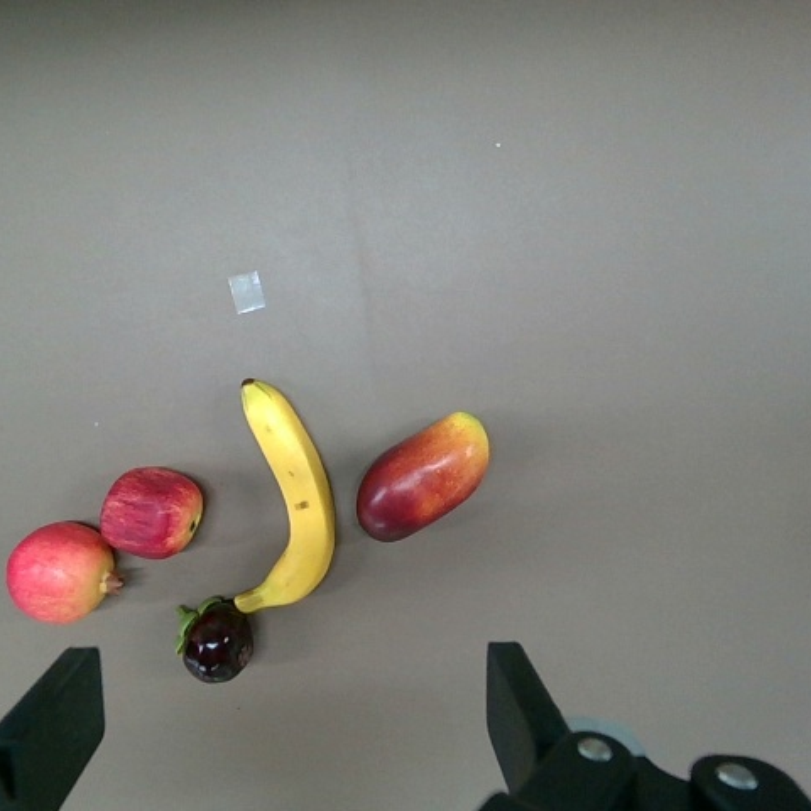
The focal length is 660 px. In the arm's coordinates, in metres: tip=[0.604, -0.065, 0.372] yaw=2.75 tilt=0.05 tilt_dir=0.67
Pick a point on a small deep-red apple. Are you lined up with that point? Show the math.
Small deep-red apple: pixel (152, 511)
Spot straight below the gripper: (338, 428)
Gap right in the picture ≈ -0.137 m
Gap up in the picture ≈ -0.050 m
Picture right, in the arm's axes = (cos(yaw), sin(yaw)) = (cos(2.75), sin(2.75)) = (-0.924, 0.382)
Picture up, in the arm's axes = (-sin(yaw), cos(yaw)) = (-0.382, -0.924)
Move = gap right × picture right + gap up × picture up = -0.137 × (-0.924, 0.382) + (-0.050) × (-0.382, -0.924) = (0.146, -0.006) m
Goal = tip + move = (0.604, -0.065) + (0.146, -0.006) = (0.750, -0.071) m
Distance to move = √(0.146² + (-0.006)²) = 0.146 m
Lined up (within 0.02 m)? 0.146 ≥ 0.02, so no
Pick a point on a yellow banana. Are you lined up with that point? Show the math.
Yellow banana: pixel (296, 502)
Spot straight below the gripper: (338, 428)
Gap right in the picture ≈ -0.032 m
Gap up in the picture ≈ -0.052 m
Picture right, in the arm's axes = (cos(yaw), sin(yaw)) = (cos(2.75), sin(2.75)) = (-0.924, 0.382)
Picture up, in the arm's axes = (-sin(yaw), cos(yaw)) = (-0.382, -0.924)
Move = gap right × picture right + gap up × picture up = -0.032 × (-0.924, 0.382) + (-0.052) × (-0.382, -0.924) = (0.049, 0.036) m
Goal = tip + move = (0.604, -0.065) + (0.049, 0.036) = (0.653, -0.029) m
Distance to move = √(0.049² + 0.036²) = 0.061 m
Lined up (within 0.02 m)? 0.061 ≥ 0.02, so no
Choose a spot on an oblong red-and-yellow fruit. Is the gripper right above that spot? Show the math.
Oblong red-and-yellow fruit: pixel (424, 477)
Spot straight below the gripper: (338, 428)
Gap right in the picture ≈ 0.066 m
Gap up in the picture ≈ -0.029 m
Picture right, in the arm's axes = (cos(yaw), sin(yaw)) = (cos(2.75), sin(2.75)) = (-0.924, 0.382)
Picture up, in the arm's axes = (-sin(yaw), cos(yaw)) = (-0.382, -0.924)
Move = gap right × picture right + gap up × picture up = 0.066 × (-0.924, 0.382) + (-0.029) × (-0.382, -0.924) = (-0.050, 0.052) m
Goal = tip + move = (0.604, -0.065) + (-0.050, 0.052) = (0.554, -0.013) m
Distance to move = √((-0.050)² + 0.052²) = 0.072 m
Lined up (within 0.02 m)? 0.072 ≥ 0.02, so no
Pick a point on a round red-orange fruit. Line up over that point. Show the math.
Round red-orange fruit: pixel (59, 571)
Spot straight below the gripper: (338, 428)
Gap right in the picture ≈ -0.209 m
Gap up in the picture ≈ -0.096 m
Picture right, in the arm's axes = (cos(yaw), sin(yaw)) = (cos(2.75), sin(2.75)) = (-0.924, 0.382)
Picture up, in the arm's axes = (-sin(yaw), cos(yaw)) = (-0.382, -0.924)
Move = gap right × picture right + gap up × picture up = -0.209 × (-0.924, 0.382) + (-0.096) × (-0.382, -0.924) = (0.230, 0.009) m
Goal = tip + move = (0.604, -0.065) + (0.230, 0.009) = (0.834, -0.056) m
Distance to move = √(0.230² + 0.009²) = 0.230 m
Lined up before the move (within 0.02 m)? 0.230 ≥ 0.02, so no
